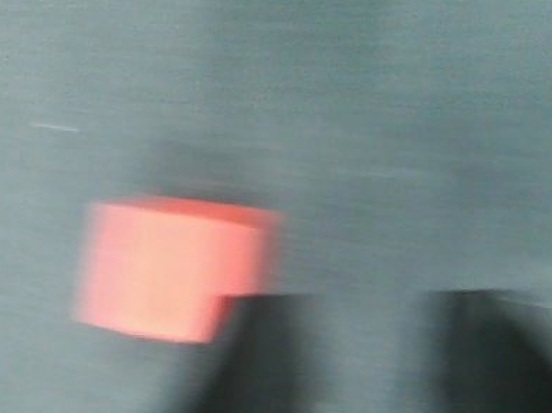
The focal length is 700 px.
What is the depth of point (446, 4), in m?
0.216
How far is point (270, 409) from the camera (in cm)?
8.5
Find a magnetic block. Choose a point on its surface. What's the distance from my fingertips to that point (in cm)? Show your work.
Where the fingertips would meet: pixel (360, 322), depth ≈ 12.0 cm
Magnetic block: pixel (166, 260), depth ≈ 19.0 cm
Ahead = object depth − fingertip depth = 19.0 − 12.0 = 7.0 cm
Right of the fingertips ≈ -5.2 cm
Down from the fingertips ≈ 0.0 cm
Distance = √(ahead² + right² + down²) = √(7.0² + (-5.2)² + 0.0²) = 8.7 cm
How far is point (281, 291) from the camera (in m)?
0.223
